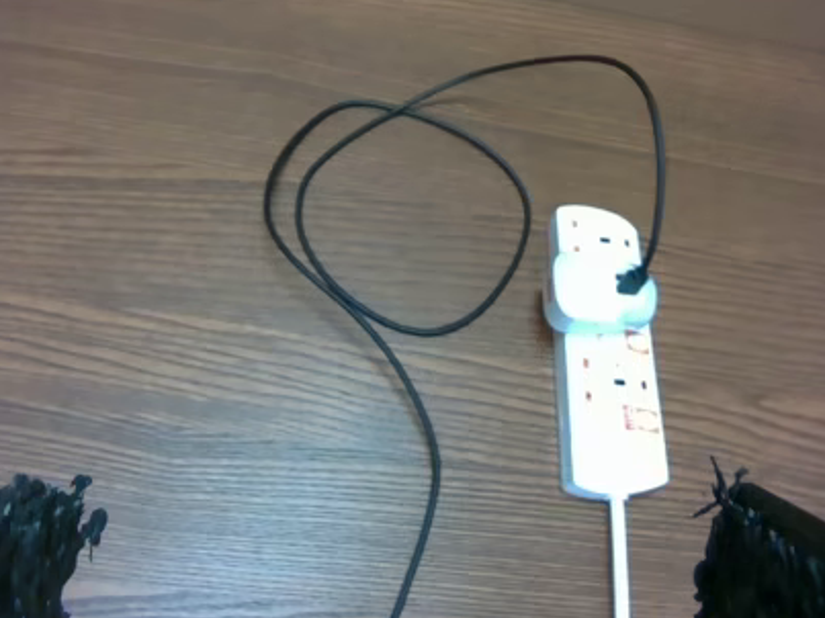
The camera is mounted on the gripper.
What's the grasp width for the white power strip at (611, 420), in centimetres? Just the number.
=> 6.6
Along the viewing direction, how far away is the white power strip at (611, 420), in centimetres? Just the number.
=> 41.8
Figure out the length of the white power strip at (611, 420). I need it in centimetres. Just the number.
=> 10.4
